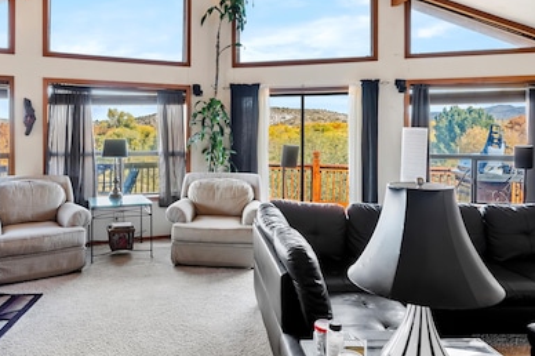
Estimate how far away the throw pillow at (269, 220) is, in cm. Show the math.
Edges: (259, 205), (276, 230)
Actual size ~ 21.4 cm
Size in pixels = sqrt((276 - 259)**2 + (230 - 205)**2) = 30 px
Focal length ~ 400 px
Distance = focal length * actual size / size in pixels = 400 * 21.4 / 30 = 285.3 cm
